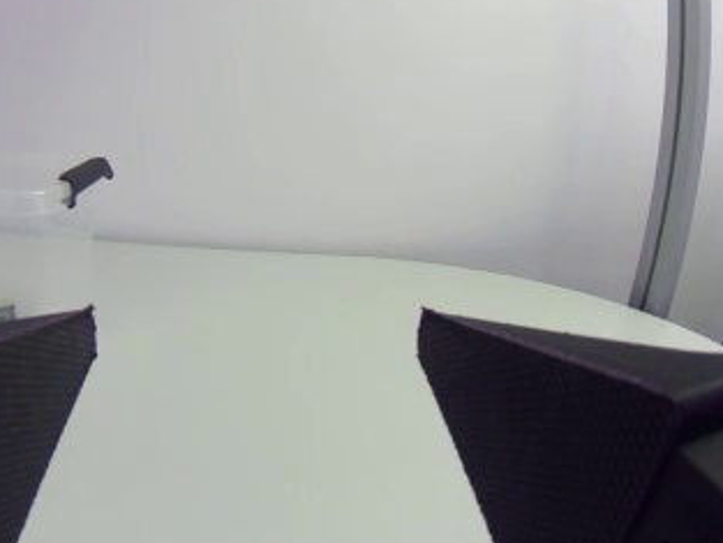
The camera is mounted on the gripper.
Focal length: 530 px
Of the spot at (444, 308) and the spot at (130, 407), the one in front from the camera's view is the spot at (130, 407).
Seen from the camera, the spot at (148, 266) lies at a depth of 682 mm.
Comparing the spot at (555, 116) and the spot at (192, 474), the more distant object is the spot at (555, 116).
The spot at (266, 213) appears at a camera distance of 789 mm.
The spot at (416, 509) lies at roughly 328 mm from the camera.
